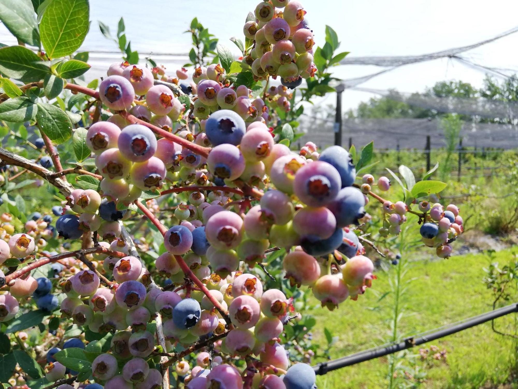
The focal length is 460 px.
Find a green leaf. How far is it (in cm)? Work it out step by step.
Pixel: (26, 321)
Edge pixels: (5, 330), (47, 312)
Size in the image = sqrt((47 - 5)**2 + (330 - 312)**2) = 46 px
Real size ~ 2.5 cm
Depth = focal length * real size / size in the image = 460 * 2.5 / 46 = 25.0 cm
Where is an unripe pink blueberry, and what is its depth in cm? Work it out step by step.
Pixel: (301, 268)
Edge pixels: (284, 257), (317, 279)
Size in the image = sqrt((317 - 284)**2 + (279 - 257)**2) = 40 px
Real size ~ 1.3 cm
Depth = focal length * real size / size in the image = 460 * 1.3 / 40 = 14.9 cm
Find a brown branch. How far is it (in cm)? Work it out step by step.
Pixel: (62, 257)
Edge pixels: (6, 276), (125, 254)
Size in the image = sqrt((125 - 6)**2 + (276 - 254)**2) = 121 px
Real size ~ 5.2 cm
Depth = focal length * real size / size in the image = 460 * 5.2 / 121 = 19.8 cm
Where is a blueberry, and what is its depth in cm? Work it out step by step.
Pixel: (323, 244)
Edge pixels: (303, 250), (343, 238)
Size in the image = sqrt((343 - 303)**2 + (250 - 238)**2) = 42 px
Real size ~ 1.3 cm
Depth = focal length * real size / size in the image = 460 * 1.3 / 42 = 14.2 cm
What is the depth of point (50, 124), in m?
0.19
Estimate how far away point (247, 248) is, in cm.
14.8
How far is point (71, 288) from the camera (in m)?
0.21
